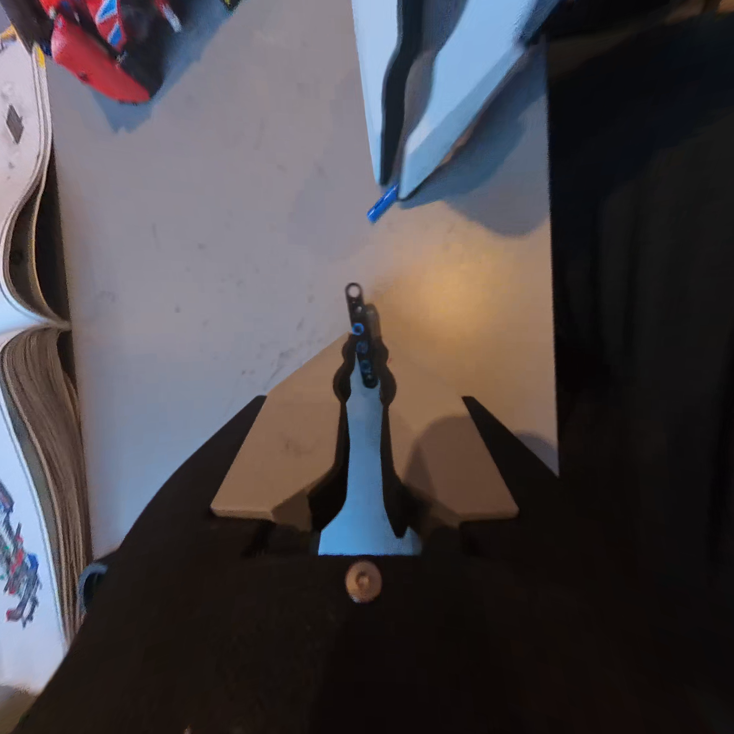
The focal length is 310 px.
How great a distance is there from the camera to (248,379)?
180mm

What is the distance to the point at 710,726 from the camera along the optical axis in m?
0.189

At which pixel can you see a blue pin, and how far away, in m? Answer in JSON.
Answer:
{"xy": [382, 203], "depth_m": 0.151}

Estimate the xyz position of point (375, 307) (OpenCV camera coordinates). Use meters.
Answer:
(0.004, -0.030, 0.157)

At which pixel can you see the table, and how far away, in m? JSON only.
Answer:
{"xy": [206, 222], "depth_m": 0.191}

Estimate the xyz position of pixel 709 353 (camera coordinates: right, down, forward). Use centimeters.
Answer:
(20.4, -0.8, 18.3)

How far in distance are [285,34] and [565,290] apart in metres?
0.245

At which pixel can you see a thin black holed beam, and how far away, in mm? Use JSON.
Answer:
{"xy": [360, 333], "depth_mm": 139}

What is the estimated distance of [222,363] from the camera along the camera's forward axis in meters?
0.186

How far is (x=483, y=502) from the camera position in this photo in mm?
66

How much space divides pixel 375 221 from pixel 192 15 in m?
0.194

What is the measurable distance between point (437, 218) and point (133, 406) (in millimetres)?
224

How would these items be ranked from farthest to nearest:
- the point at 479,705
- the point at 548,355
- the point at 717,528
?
the point at 717,528
the point at 548,355
the point at 479,705

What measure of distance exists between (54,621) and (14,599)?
53 millimetres

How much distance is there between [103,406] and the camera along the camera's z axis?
0.218 metres

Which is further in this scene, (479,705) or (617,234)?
(617,234)

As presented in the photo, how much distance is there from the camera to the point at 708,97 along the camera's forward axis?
18.3 cm

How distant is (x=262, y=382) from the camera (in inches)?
6.97

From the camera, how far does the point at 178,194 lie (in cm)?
19.9

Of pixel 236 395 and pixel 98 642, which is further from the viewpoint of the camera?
pixel 236 395
